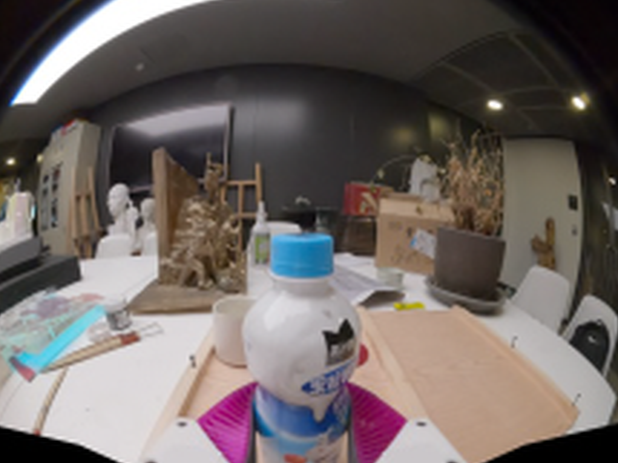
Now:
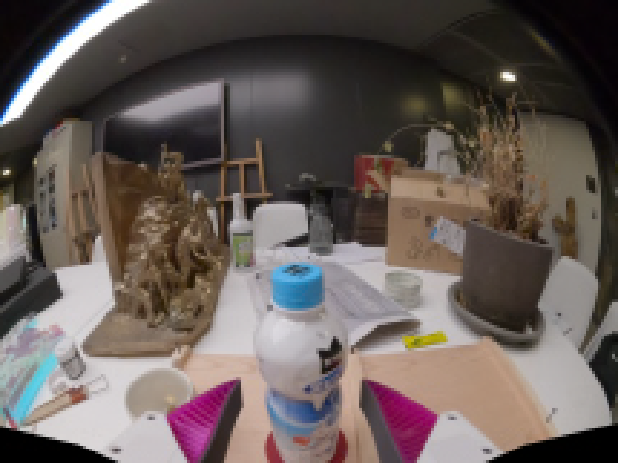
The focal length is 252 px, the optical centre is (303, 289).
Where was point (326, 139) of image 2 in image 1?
[320, 166]
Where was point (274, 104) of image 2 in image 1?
[275, 131]
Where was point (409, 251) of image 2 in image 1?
[393, 257]
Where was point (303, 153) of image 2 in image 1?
[298, 179]
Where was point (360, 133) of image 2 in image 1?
[351, 162]
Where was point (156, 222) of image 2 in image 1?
[201, 215]
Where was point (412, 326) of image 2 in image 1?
[399, 297]
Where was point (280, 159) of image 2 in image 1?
[277, 183]
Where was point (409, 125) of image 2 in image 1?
[400, 156]
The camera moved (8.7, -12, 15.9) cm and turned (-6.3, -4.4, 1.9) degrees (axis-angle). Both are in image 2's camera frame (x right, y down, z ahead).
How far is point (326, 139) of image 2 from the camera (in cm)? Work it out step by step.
In image 1: (320, 166)
Lens distortion: too large to triangulate
Depth ~ 203.1 cm
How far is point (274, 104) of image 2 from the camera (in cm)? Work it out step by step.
In image 1: (275, 131)
Lens distortion: too large to triangulate
Depth ~ 186.9 cm
